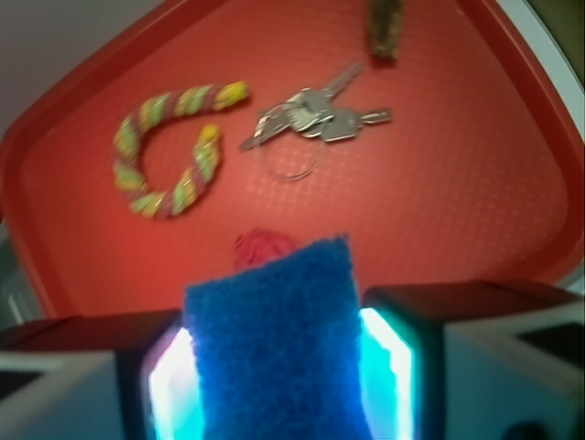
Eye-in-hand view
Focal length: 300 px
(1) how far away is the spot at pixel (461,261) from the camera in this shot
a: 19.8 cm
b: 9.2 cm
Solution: a
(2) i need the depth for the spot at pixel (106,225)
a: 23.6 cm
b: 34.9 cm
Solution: a
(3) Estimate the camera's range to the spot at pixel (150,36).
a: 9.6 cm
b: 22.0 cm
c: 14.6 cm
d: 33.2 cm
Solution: b
